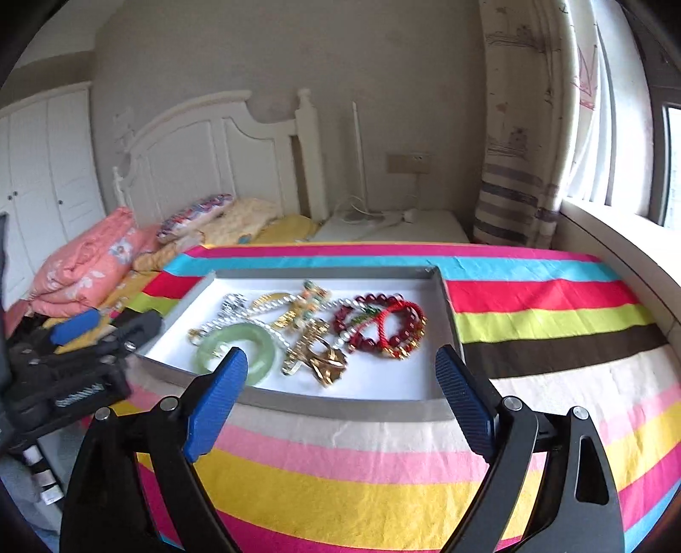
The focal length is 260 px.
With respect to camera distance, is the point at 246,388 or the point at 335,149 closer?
the point at 246,388

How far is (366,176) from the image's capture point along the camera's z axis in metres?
1.001

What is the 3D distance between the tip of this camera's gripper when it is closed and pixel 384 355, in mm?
95

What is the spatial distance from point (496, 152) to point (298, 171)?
0.767m

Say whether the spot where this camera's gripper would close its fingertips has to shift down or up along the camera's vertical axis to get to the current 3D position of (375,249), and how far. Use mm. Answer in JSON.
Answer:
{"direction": "up", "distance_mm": 84}

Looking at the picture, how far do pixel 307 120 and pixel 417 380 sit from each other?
3.299ft

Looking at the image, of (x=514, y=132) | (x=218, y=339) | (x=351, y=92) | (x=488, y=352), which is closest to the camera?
(x=488, y=352)

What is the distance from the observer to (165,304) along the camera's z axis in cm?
32.6

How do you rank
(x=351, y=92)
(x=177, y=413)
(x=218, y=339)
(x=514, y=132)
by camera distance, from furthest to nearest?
(x=351, y=92) → (x=514, y=132) → (x=218, y=339) → (x=177, y=413)

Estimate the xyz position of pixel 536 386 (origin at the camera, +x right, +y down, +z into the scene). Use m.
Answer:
(0.157, 0.085, 0.157)

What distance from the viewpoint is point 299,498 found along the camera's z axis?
0.384ft

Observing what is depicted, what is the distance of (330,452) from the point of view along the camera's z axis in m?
0.145

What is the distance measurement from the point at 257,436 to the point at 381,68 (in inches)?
44.08

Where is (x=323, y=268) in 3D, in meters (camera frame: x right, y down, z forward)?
(-0.022, -0.014, 0.301)

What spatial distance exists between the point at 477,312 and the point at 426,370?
0.100 m

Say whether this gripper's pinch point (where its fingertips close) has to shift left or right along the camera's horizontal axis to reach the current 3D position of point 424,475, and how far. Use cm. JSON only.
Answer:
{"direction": "right", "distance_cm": 4.9}

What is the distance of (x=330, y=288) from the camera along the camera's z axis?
30.5 centimetres

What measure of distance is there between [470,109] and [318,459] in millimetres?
1111

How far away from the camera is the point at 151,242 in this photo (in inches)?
38.69

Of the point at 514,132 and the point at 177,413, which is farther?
the point at 514,132

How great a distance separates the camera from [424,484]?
0.384ft

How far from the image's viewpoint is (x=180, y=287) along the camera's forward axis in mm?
365

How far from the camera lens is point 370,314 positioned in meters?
0.249

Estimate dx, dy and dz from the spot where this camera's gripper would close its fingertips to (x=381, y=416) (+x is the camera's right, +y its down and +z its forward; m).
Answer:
(0.025, 0.052, 0.026)

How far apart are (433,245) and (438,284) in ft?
0.489

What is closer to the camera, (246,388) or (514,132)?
(246,388)

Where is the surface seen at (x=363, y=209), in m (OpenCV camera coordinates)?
(0.084, -0.284, 1.010)
